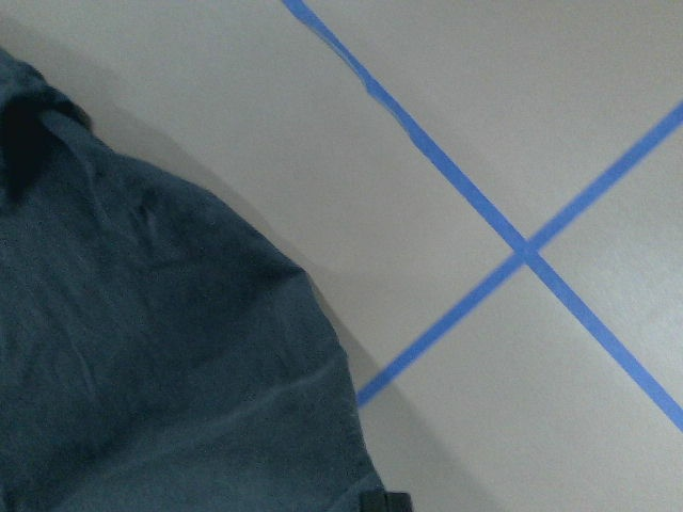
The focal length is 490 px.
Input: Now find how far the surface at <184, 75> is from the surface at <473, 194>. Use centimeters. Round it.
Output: roughly 20 centimeters
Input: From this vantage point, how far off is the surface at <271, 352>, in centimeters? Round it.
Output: Its depth is about 31 centimeters.
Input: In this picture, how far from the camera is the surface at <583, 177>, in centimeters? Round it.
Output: It's about 30 centimeters away.
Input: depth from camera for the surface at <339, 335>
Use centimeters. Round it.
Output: Estimated at 34 centimeters.
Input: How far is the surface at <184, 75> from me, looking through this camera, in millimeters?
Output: I'd say 327 millimeters.
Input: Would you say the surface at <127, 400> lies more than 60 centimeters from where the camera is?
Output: No.
